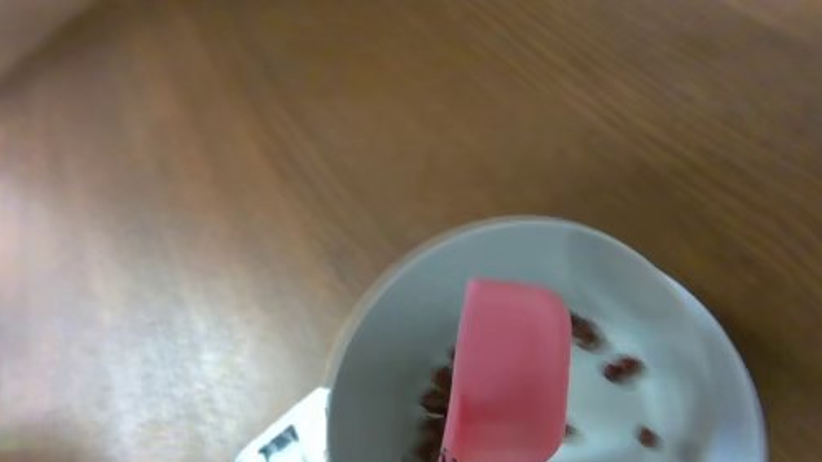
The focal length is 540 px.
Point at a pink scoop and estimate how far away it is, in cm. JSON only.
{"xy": [507, 418], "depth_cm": 10.8}
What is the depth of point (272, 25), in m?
0.497
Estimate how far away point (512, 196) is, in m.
0.302
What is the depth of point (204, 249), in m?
0.383
